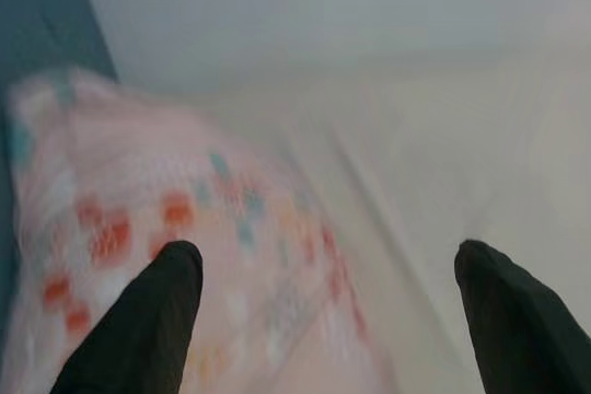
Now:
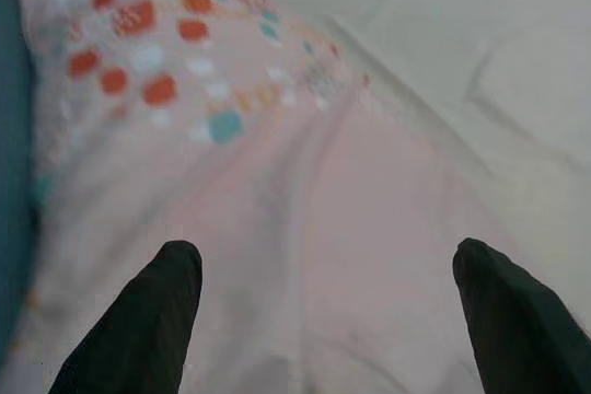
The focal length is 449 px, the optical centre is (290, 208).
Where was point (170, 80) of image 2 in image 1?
hidden
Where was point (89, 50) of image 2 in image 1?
[62, 273]
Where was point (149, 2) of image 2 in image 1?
[127, 216]
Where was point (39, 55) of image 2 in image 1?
[22, 263]
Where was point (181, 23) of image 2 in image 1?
[152, 243]
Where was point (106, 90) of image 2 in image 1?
[68, 328]
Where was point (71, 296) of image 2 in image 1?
out of view
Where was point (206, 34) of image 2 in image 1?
hidden
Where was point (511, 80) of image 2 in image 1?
[512, 244]
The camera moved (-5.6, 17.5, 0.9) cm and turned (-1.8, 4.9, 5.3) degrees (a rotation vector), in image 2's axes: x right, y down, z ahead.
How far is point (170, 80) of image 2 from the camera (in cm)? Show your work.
Match in image 1: hidden, so can't triangulate
Estimated depth ~ 31.1 cm
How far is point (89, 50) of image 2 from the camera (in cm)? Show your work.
Match in image 1: (62, 273)
Lens distortion: small
Corrected for the turn = (62, 273) rotated by (1.8, -4.9, -5.3) degrees = (20, 285)
Shift in y = 285 - 50 = 235 px
Pixels from centre = 285 - 208 = 77 px
Depth = (focal length * move down - pixels from centre * move ahead) / shift = (449 * 17.5 - 77 * 0.9) / 235 = (7857.5 - 69.3) / 235 = 7788.2 / 235 = 33.1 cm
